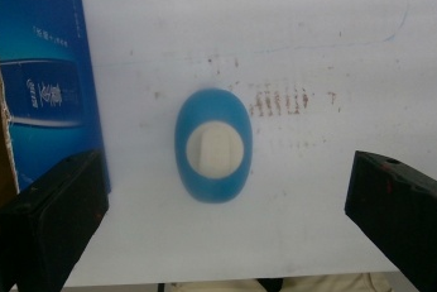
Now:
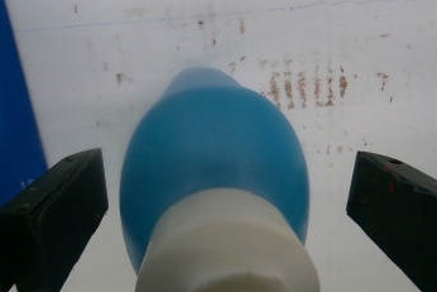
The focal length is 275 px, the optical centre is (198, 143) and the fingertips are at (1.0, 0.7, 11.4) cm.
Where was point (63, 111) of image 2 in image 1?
[119, 116]
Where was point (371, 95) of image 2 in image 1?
[325, 107]
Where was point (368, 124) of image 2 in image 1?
[325, 127]
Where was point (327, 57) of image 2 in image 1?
[293, 81]
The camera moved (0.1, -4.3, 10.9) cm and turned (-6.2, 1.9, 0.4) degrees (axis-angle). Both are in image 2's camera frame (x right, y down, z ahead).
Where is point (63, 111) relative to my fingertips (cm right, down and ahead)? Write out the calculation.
In image 1: (119, 116)
Lens distortion: small
Corrected for the turn = (119, 116) rotated by (6.2, -1.9, -0.4) degrees = (107, 86)
Shift in x = 107 − 63 = 44 px
Pixels from centre = 107 − 198 = -91 px
Depth = (focal length × move right − pixels from centre × move ahead) ÷ shift = (275 × 0.1 − (-91) × 10.9) ÷ 44 = (27.5 − (-991.9)) ÷ 44 = 1019.4 ÷ 44 = 23.2 cm
Right of the camera = (x − centre x) × depth ÷ focal length = (63 − 198) × 23.2 ÷ 275 = -11.4 cm
Down from the camera = (y − centre y) × depth ÷ focal length = (111 − 143) × 23.2 ÷ 275 = -2.7 cm
Offset = (right, down, depth) − fingertips = (-11.4, -2.7, 23.2) − (1.0, 0.7, 11.4) = (-12.4, -3.4, 11.8) cm
Between the fingers? no
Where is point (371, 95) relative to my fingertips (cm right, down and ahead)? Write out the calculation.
In image 1: (325, 107)
Lens distortion: small
Corrected for the turn = (325, 107) rotated by (6.2, -1.9, -0.4) degrees = (316, 76)
Shift in x = 316 − 371 = -55 px
Pixels from centre = 316 − 198 = 118 px
Depth = (focal length × move right − pixels from centre × move ahead) ÷ shift = (275 × 0.1 − 118 × 10.9) ÷ (-55) = (27.5 − 1286.2) ÷ (-55) = -1258.7 ÷ (-55) = 22.9 cm
Right of the camera ≈ 14.6 cm
Down from the camera ≈ -4.0 cm
Offset = (right, down, depth) − fingertips = (14.6, -4.0, 22.9) − (1.0, 0.7, 11.4) = (13.6, -4.7, 11.5) cm
Between the fingers? no
